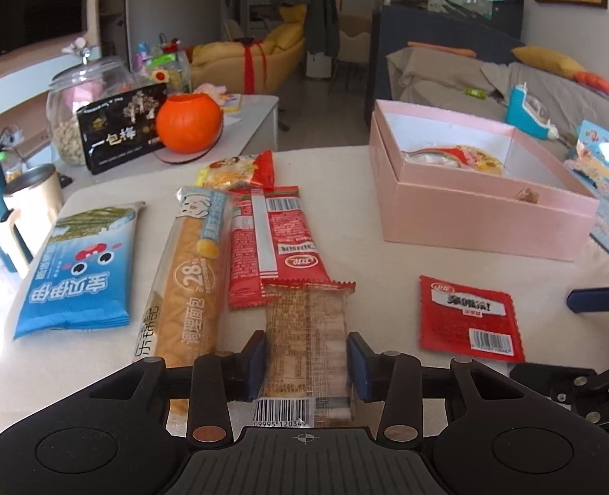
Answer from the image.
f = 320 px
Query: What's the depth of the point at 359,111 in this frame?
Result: 2572 mm
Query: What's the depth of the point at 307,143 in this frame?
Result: 1879 mm
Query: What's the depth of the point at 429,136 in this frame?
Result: 369 mm
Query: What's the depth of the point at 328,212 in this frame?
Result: 275 mm
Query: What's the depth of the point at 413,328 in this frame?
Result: 179 mm
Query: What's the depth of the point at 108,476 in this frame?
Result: 40 mm
